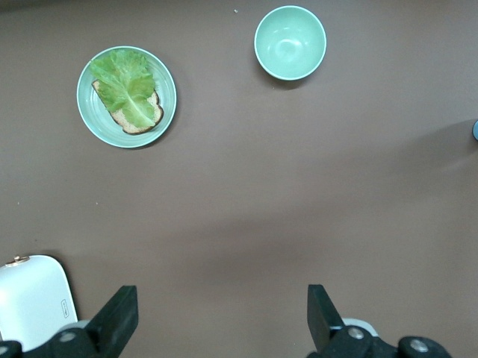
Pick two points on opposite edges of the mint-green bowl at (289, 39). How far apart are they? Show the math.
Physical size ≈ 13.5 cm
Opposite edges: (254, 42), (326, 42)
Size in pixels = 326 - 254 = 72 px
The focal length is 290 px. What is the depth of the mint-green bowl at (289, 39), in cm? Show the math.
Depth = focal length * physical size / size in pixels = 290 * 13.5 / 72 = 54.4 cm
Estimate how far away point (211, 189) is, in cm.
61.8
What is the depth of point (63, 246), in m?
0.633
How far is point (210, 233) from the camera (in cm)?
62.8
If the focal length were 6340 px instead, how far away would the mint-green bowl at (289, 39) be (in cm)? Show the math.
Depth = focal length * physical size / size in pixels = 6340 * 13.5 / 72 = 1188.8 cm
